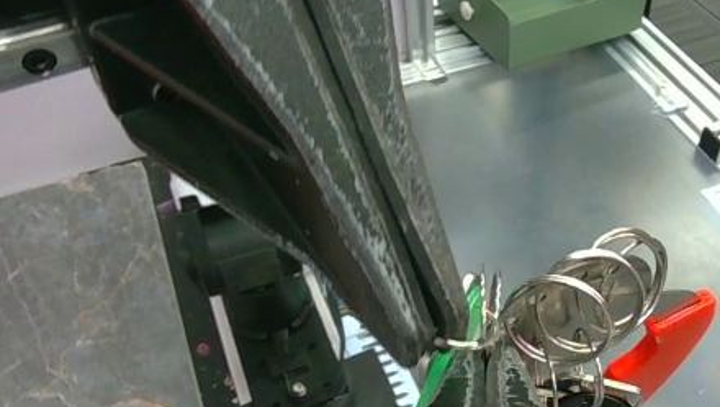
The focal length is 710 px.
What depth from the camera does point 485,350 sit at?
0.425ft

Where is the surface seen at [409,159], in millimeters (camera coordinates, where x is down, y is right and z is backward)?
(-7, 8, -110)

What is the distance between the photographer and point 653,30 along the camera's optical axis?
85.3 cm

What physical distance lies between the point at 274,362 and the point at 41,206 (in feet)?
1.022

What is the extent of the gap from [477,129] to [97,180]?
38.1 centimetres

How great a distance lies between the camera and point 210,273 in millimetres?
492

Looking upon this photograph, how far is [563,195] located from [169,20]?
584 millimetres

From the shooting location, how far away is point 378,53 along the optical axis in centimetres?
10.9

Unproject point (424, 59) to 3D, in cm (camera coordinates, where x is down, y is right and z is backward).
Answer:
(-16.7, 7.8, -84.4)

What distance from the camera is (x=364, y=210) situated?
0.107 m

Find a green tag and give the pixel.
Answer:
(436, 376)

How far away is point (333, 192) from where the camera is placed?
107mm

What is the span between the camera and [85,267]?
2.216 ft

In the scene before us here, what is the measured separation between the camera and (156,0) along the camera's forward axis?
5.34 inches

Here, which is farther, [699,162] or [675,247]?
[699,162]

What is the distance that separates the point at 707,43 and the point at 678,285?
188.6cm

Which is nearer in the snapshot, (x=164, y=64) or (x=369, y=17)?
(x=369, y=17)
